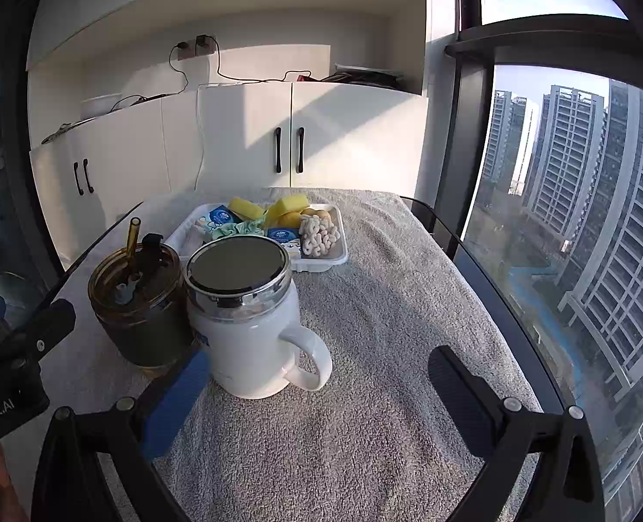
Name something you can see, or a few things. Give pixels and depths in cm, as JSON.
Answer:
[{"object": "white mug", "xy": [252, 331], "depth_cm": 16.3}]

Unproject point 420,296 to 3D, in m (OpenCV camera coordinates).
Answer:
(0.133, 0.047, 0.338)

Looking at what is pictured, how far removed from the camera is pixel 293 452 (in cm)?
16.9

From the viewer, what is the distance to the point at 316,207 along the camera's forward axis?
49.7cm

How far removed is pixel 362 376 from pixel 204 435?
6.14 inches

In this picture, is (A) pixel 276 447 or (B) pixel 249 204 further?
(B) pixel 249 204

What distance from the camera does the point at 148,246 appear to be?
0.650 feet

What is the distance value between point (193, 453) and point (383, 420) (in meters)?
0.164

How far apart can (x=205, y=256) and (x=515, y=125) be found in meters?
0.878

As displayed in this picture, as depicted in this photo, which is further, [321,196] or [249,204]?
[321,196]

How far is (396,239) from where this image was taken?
0.468 meters

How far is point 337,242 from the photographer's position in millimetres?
390

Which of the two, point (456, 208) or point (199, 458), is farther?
point (456, 208)

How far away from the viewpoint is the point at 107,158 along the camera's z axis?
62.5cm

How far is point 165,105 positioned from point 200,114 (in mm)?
124

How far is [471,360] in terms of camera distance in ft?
0.810

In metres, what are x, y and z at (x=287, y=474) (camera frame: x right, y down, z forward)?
(-0.026, 0.162, 0.153)

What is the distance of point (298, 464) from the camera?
161 millimetres
